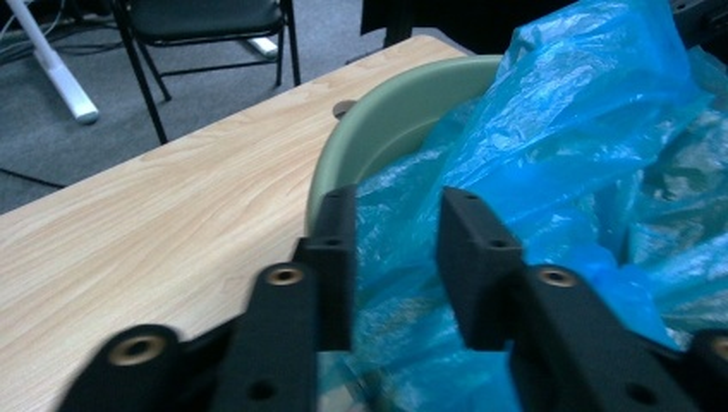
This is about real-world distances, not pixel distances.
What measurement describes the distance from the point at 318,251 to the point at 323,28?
1975 mm

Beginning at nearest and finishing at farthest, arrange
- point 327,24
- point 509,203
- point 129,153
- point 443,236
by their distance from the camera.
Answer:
point 443,236
point 509,203
point 129,153
point 327,24

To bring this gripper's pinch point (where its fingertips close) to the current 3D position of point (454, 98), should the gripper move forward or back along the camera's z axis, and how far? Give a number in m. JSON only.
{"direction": "forward", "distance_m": 0.088}

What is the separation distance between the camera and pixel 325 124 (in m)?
0.455

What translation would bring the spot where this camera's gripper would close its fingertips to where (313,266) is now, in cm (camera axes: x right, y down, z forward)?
(-2.0, 0.5, -3.6)

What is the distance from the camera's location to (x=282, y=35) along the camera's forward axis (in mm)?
1218

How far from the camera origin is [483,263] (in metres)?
0.076

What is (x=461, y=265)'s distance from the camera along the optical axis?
0.086 meters

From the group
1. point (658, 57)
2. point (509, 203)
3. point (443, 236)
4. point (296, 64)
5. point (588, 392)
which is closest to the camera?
point (588, 392)

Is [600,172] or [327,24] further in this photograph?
[327,24]

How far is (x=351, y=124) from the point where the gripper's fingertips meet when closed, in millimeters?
73

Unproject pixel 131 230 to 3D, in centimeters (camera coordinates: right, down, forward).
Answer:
(-21.1, 2.2, 33.6)

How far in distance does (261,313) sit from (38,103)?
1736mm

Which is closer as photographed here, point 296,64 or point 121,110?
point 296,64

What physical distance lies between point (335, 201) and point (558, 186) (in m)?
0.100

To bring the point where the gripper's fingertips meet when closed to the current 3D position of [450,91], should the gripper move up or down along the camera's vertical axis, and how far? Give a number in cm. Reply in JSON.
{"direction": "up", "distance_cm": 6.9}

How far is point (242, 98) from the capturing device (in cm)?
141.6

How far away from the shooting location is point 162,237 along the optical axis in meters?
0.334

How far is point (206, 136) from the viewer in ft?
1.385

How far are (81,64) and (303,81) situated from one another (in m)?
0.882

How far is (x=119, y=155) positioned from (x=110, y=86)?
403 millimetres

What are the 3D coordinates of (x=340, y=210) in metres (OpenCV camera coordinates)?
(-0.006, 0.001, 0.095)

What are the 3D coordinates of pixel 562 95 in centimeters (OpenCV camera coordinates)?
(8.2, -4.6, 15.3)

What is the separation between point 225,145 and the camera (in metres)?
0.417

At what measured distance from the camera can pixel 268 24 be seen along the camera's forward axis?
966 millimetres

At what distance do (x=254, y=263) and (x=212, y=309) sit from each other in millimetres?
51
